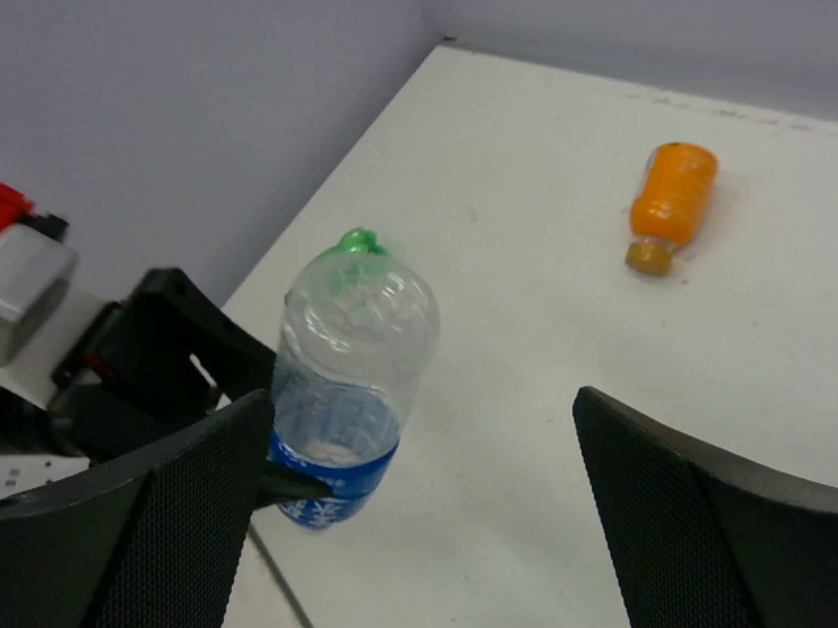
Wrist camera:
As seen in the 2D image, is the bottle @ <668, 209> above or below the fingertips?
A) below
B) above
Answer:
B)
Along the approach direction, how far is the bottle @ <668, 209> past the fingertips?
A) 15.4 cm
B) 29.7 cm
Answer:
B)
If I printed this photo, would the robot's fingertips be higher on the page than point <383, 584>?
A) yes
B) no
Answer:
A)
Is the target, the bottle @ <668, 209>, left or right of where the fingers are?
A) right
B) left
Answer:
A)
